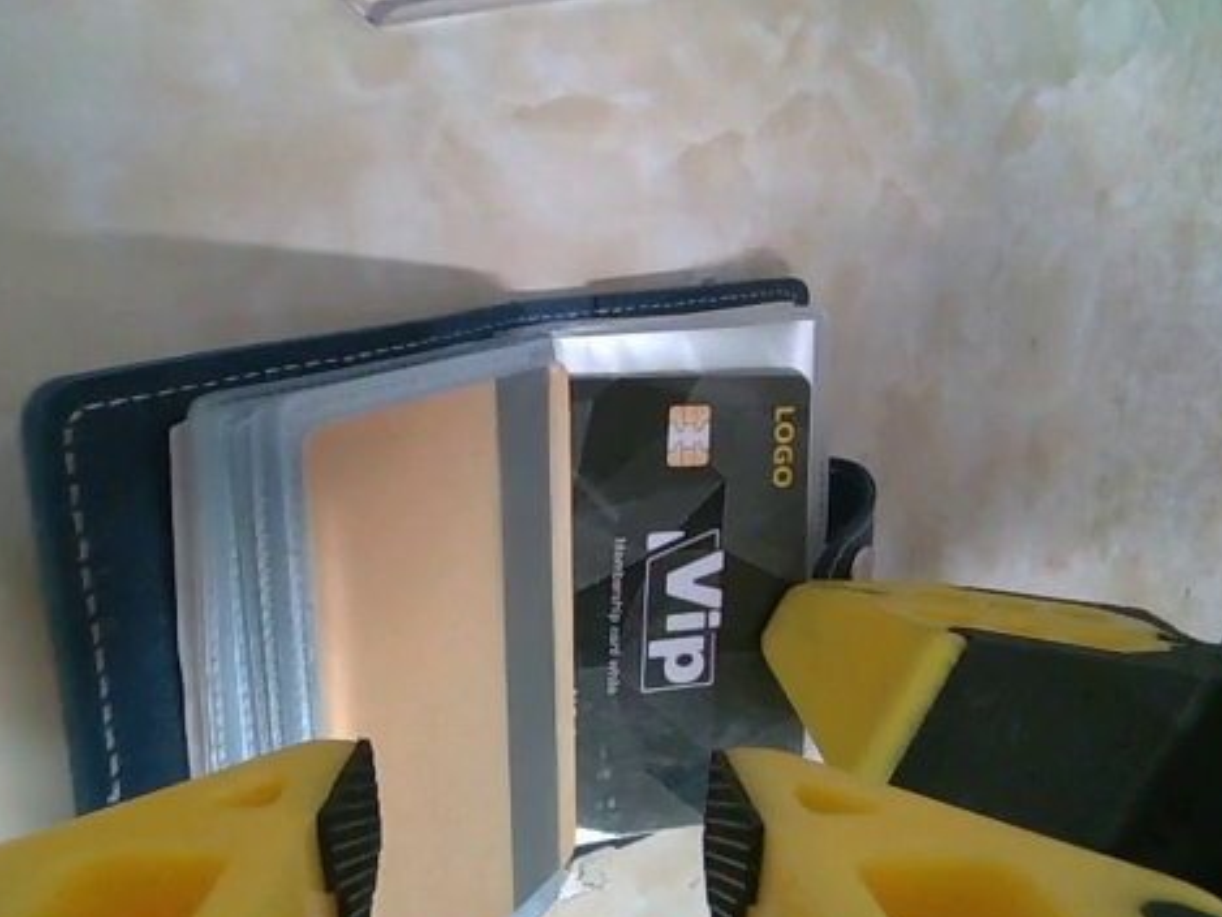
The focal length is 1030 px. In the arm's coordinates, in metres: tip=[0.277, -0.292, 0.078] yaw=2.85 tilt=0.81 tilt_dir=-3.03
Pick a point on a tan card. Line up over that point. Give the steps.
Tan card: pixel (423, 647)
Going straight down, the gripper lands at: (315, 667)
Gap right in the picture ≈ 0.018 m
Gap up in the picture ≈ -0.003 m
Picture right, in the arm's axes = (cos(yaw), sin(yaw)) = (cos(2.85), sin(2.85)) = (-0.958, 0.287)
Picture up, in the arm's axes = (-sin(yaw), cos(yaw)) = (-0.287, -0.958)
Move = gap right × picture right + gap up × picture up = 0.018 × (-0.958, 0.287) + (-0.003) × (-0.287, -0.958) = (-0.016, 0.008) m
Goal = tip + move = (0.277, -0.292) + (-0.016, 0.008) = (0.261, -0.284) m
Distance to move = √((-0.016)² + 0.008²) = 0.018 m
Lined up before the move (within 0.02 m)? 0.018 < 0.02, so yes
